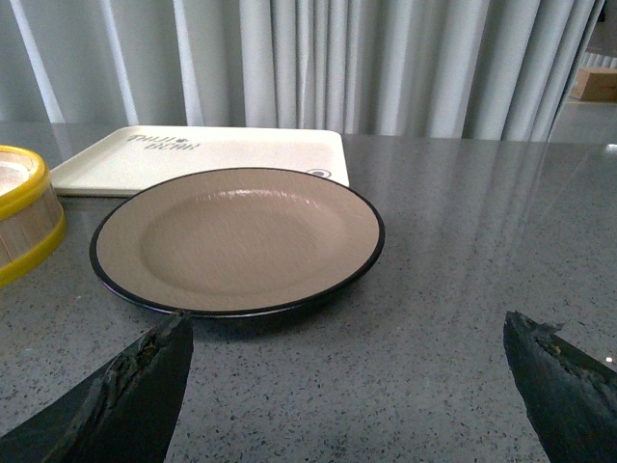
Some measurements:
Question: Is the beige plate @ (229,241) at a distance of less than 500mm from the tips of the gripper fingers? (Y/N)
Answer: Y

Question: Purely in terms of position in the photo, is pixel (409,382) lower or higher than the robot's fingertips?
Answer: lower

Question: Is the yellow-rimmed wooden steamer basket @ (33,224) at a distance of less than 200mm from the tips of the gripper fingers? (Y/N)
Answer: N

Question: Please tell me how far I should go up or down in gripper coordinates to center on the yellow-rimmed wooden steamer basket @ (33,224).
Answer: down by 84mm

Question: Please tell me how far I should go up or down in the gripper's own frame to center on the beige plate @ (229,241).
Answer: down by 100mm

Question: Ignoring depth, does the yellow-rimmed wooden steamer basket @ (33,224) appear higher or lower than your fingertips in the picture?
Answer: higher

